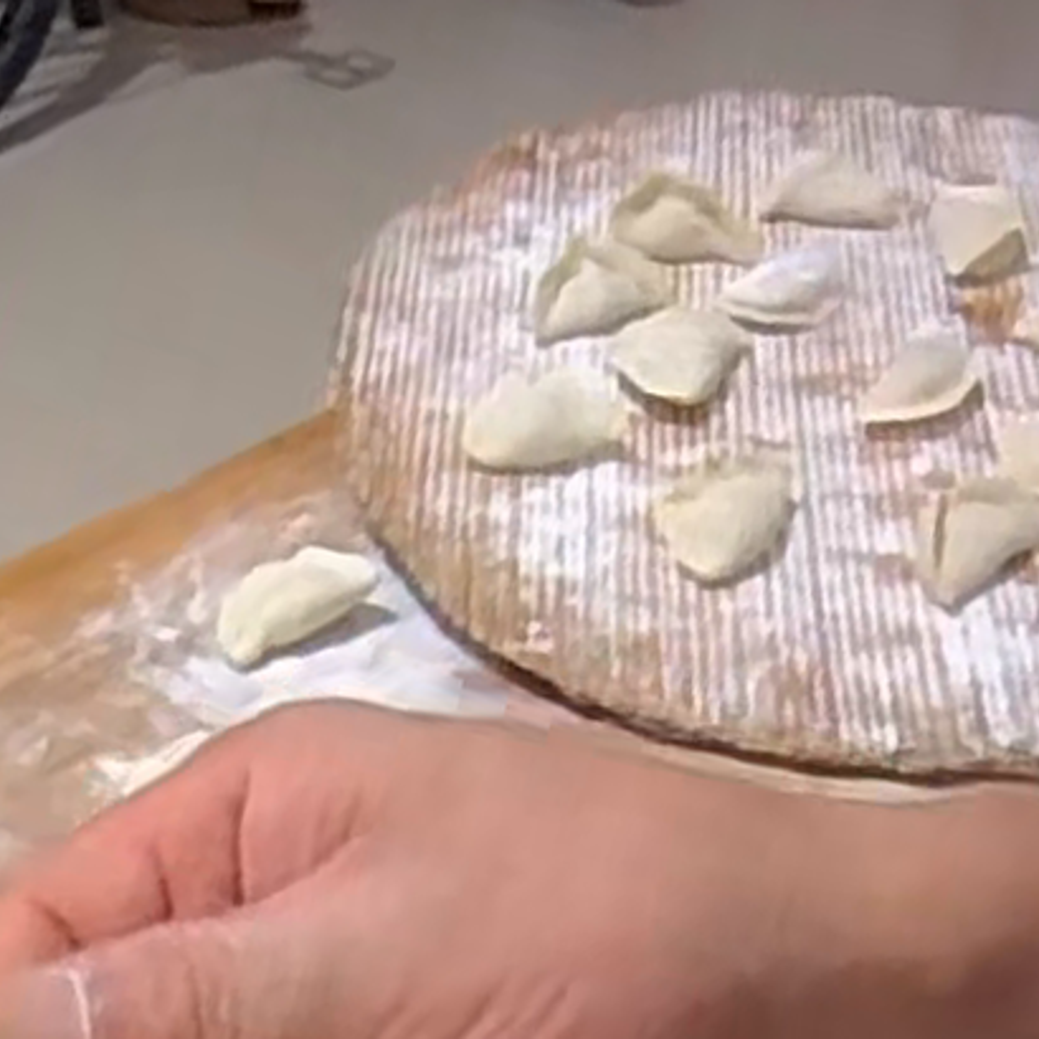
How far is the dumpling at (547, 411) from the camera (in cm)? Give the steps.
Edge pixels: (460, 430), (634, 407)
Physical size ≈ 6.4 cm
Size in pixels = √((634 - 460)² + (430 - 407)²) = 176 px
Focal length ≈ 1870 px
Depth = focal length · physical size / size in pixels = 1870 · 6.4 / 176 = 68.0 cm
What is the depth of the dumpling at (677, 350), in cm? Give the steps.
Edge pixels: (625, 325), (721, 388)
Physical size ≈ 4.4 cm
Size in pixels = √((721 - 625)² + (388 - 325)²) = 115 px
Depth = focal length · physical size / size in pixels = 1870 · 4.4 / 115 = 71.5 cm
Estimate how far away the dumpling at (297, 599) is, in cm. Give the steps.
Edge pixels: (215, 640), (373, 562)
Physical size ≈ 5.9 cm
Size in pixels = √((373 - 215)² + (640 - 562)²) = 176 px
Depth = focal length · physical size / size in pixels = 1870 · 5.9 / 176 = 62.7 cm
